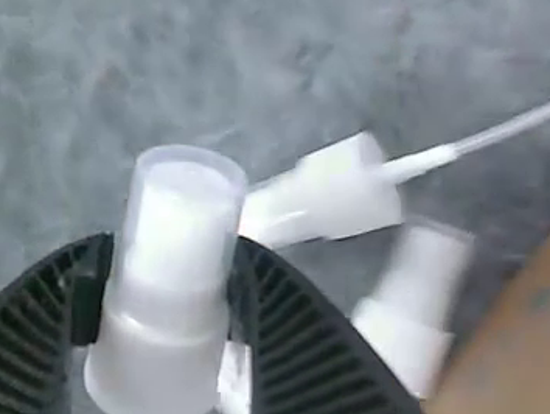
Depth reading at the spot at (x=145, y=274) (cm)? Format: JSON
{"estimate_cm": 12.1}
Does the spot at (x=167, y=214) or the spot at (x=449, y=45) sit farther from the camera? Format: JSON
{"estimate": "spot at (x=449, y=45)"}
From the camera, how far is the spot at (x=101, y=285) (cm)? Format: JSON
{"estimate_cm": 12.3}
